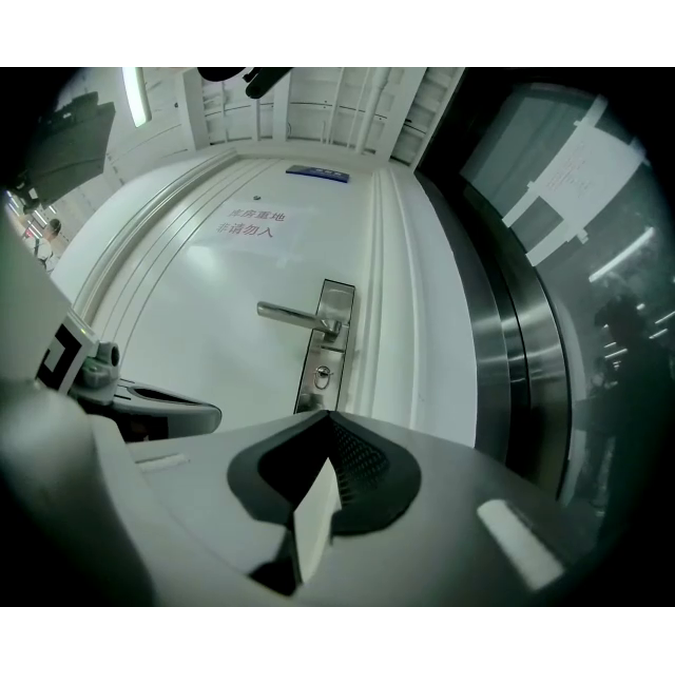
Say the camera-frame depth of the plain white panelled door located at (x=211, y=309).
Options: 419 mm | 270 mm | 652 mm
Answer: 270 mm
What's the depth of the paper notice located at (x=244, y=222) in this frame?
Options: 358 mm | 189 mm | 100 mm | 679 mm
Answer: 358 mm
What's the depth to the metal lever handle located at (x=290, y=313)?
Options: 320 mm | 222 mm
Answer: 222 mm
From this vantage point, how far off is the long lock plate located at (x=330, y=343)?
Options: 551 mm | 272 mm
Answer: 272 mm
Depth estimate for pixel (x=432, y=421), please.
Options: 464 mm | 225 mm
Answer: 225 mm
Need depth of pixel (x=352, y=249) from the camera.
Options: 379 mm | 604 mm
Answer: 379 mm
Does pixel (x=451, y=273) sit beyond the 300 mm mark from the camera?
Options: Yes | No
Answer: Yes
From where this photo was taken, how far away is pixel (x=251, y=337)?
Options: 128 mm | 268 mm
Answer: 268 mm
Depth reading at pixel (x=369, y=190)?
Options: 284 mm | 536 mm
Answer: 536 mm
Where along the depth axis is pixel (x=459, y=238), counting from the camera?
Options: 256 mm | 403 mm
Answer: 403 mm
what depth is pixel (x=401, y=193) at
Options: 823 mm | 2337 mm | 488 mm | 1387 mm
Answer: 488 mm
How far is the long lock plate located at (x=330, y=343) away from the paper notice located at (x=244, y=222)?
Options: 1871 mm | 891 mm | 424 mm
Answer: 424 mm
